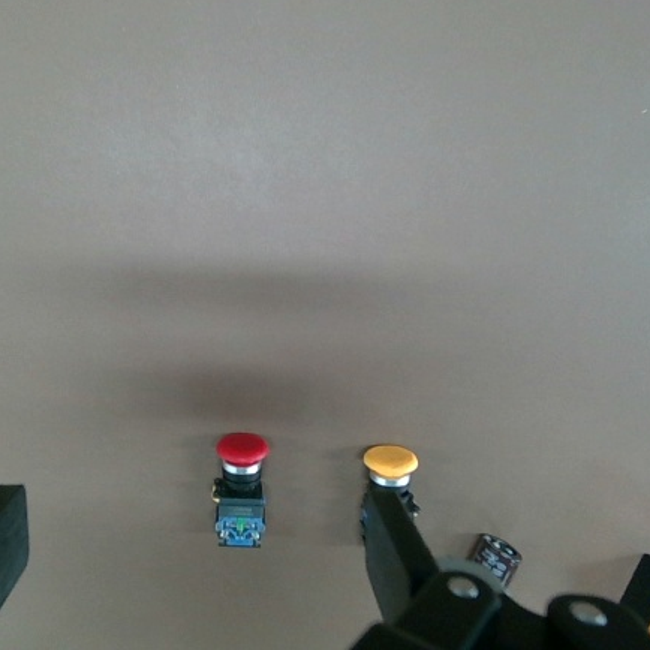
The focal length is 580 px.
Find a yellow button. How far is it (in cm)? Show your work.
Position in the image: (391, 462)
Edges: (364, 462), (417, 462)
Size in pixels = 417 - 364 = 53 px
Actual size: about 3.7 cm
Distance = focal length * actual size / size in pixels = 580 * 3.7 / 53 = 40.5 cm
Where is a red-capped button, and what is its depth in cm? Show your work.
Position in the image: (238, 448)
Edges: (217, 450), (268, 450)
Size in pixels = 268 - 217 = 51 px
Actual size: about 3.7 cm
Distance = focal length * actual size / size in pixels = 580 * 3.7 / 51 = 42.1 cm
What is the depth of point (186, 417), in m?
0.44
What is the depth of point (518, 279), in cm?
42.3
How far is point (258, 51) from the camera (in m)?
0.40
